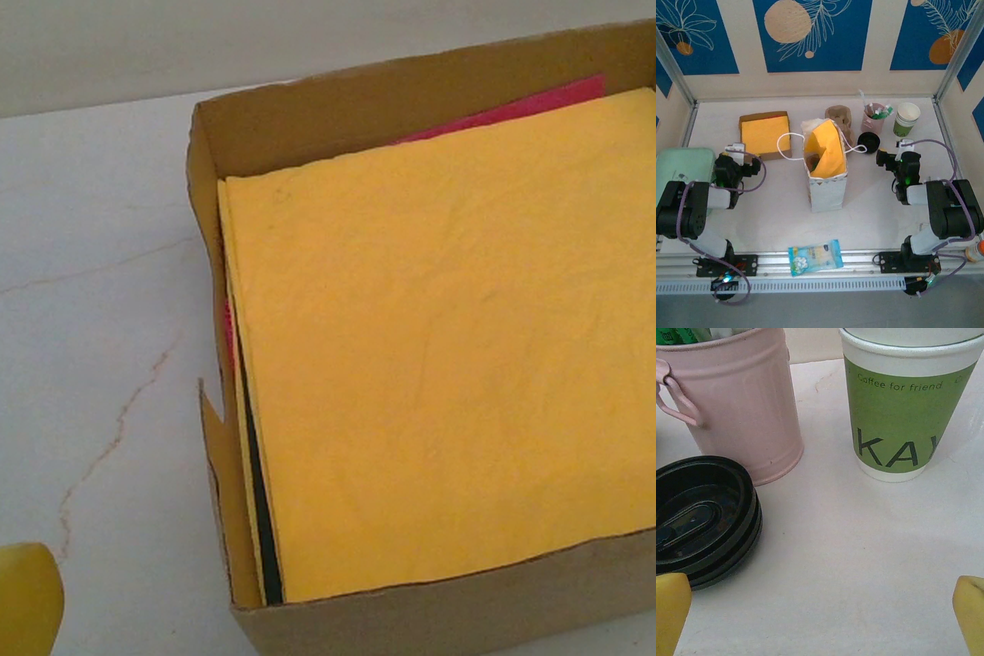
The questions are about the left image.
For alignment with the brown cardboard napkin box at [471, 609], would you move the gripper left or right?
Right

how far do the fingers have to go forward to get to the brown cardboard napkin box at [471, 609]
0.014 metres

